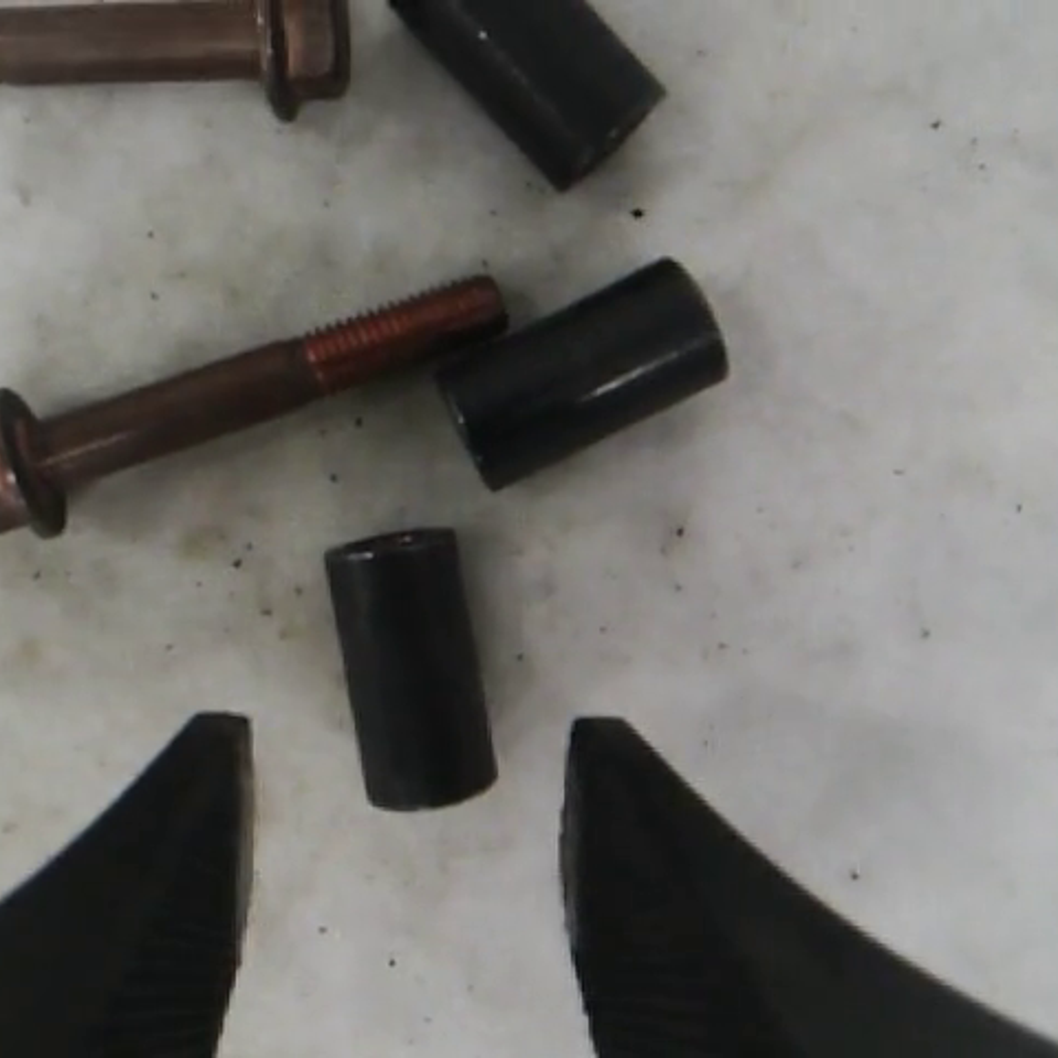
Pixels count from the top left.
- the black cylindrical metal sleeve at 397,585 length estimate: 3.3 cm
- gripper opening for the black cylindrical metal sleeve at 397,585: 1.6 cm
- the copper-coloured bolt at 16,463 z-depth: 13.5 cm
